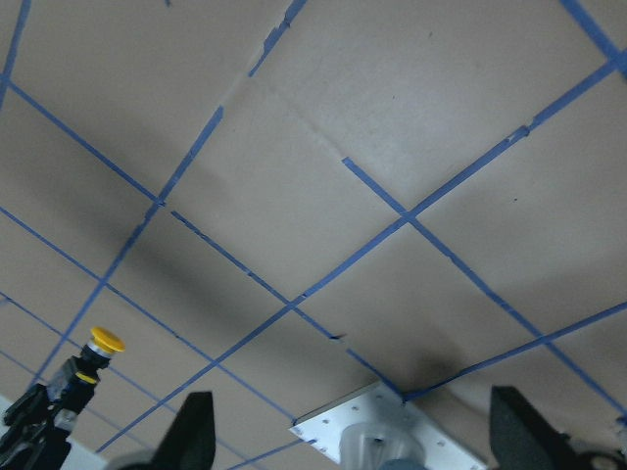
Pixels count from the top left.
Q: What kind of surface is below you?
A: It is a flat, pale surface marked with a grid of blue lines.
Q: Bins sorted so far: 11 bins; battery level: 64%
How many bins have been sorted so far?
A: So far, 11 bins have been sorted.
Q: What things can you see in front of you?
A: Blue tape lines, a black device with a yellow cap, and a white object
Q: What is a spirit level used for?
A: A spirit level is used to check whether a surface is perfectly horizontal or vertical.
Q: Robot, is the point at x=106, y=343 under 87 cm from your finger tips?
A: yes
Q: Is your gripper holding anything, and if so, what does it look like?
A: It's unclear; a pale, rounded object is between the fingers
